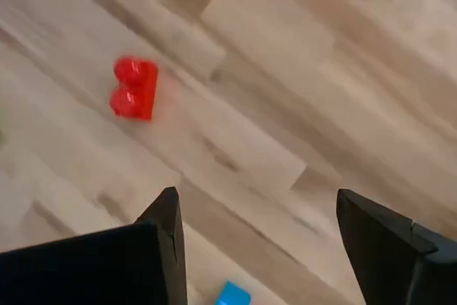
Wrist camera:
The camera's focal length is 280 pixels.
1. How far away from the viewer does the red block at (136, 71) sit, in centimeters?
27.7 cm.
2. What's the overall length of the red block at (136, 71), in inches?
2.4 in.
